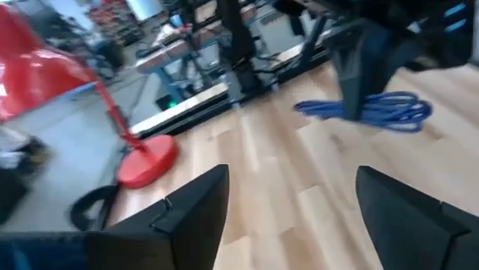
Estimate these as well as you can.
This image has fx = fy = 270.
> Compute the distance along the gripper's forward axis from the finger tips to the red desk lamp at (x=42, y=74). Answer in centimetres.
25.5 centimeters
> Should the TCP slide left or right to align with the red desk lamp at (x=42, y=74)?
left
